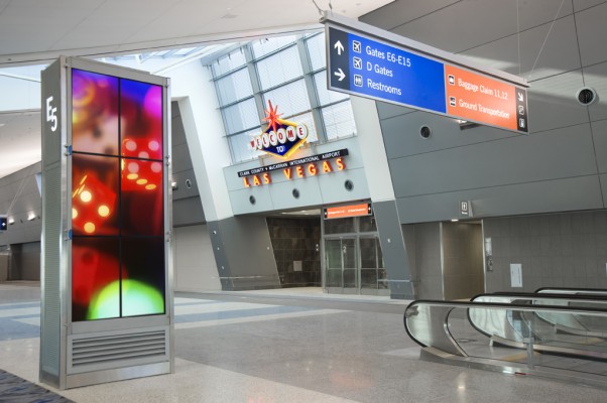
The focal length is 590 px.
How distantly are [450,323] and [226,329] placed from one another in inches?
196

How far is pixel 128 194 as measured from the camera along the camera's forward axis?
7.34 m

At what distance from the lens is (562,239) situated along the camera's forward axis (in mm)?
15906

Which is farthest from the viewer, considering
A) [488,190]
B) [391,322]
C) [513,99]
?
[488,190]

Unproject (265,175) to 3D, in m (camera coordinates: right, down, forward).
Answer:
(-1.54, -1.05, 23.97)

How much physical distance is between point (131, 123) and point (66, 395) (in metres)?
3.29

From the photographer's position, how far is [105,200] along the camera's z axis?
23.4 feet

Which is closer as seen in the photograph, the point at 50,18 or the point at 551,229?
the point at 50,18

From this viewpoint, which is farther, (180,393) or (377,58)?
(377,58)

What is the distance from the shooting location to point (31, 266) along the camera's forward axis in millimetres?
45219

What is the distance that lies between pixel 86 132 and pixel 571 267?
1324 centimetres

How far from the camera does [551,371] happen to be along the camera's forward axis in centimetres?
682

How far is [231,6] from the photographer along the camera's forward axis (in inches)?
482

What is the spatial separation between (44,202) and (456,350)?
5.59 metres

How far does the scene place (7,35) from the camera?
11109 mm

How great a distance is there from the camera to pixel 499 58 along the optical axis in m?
14.6

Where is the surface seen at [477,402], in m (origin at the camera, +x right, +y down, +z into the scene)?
(1.68, 1.94, 5.68)

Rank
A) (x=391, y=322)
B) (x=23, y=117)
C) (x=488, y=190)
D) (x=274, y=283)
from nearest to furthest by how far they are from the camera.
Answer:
(x=391, y=322), (x=488, y=190), (x=23, y=117), (x=274, y=283)

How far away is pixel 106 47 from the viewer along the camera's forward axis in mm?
13109

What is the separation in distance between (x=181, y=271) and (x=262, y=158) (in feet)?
31.4

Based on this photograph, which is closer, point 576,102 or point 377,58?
point 377,58

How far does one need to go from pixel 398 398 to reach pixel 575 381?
6.89 feet

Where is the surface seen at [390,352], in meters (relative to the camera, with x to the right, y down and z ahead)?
(1.30, 2.25, 8.79)
